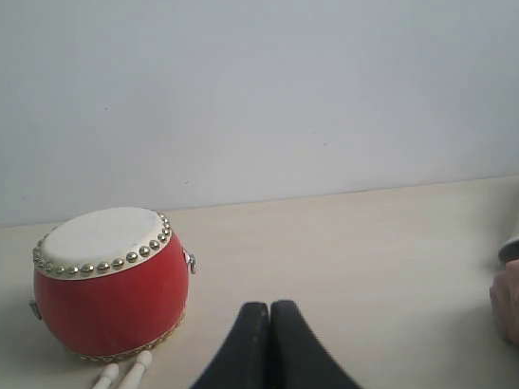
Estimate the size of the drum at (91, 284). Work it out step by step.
True size ~ 12.9 cm
Edge pixels: (33, 284), (188, 284)
Apparent size = 188 - 33 = 155 px
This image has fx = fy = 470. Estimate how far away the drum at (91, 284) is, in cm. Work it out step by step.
Depth = focal length * true size / apparent size = 470 * 12.9 / 155 = 39.1 cm
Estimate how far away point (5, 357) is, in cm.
44.2
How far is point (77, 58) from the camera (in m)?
0.561
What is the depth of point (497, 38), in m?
0.585
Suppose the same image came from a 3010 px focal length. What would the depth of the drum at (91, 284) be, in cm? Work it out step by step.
Depth = focal length * true size / apparent size = 3010 * 12.9 / 155 = 250.5 cm
